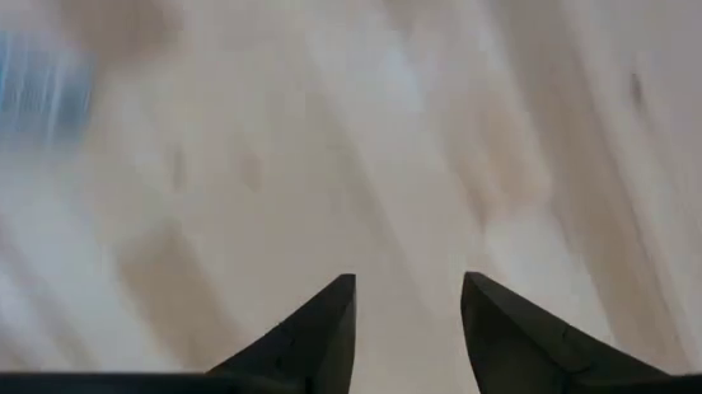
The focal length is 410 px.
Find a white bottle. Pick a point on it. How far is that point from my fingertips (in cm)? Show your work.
Where the fingertips would meet: pixel (416, 294), depth ≈ 10.9 cm
White bottle: pixel (26, 80), depth ≈ 18.5 cm
Ahead = object depth - fingertip depth = 18.5 - 10.9 = 7.6 cm
Right of the fingertips ≈ -16.9 cm
Down from the fingertips ≈ -8.4 cm
Total distance = sqrt(ahead^2 + right^2 + down^2) = sqrt(7.6^2 + (-16.9)^2 + (-8.4)^2) = 20.3 cm
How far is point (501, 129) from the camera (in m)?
0.21
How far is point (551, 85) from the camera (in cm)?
20.3
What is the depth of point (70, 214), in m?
0.20
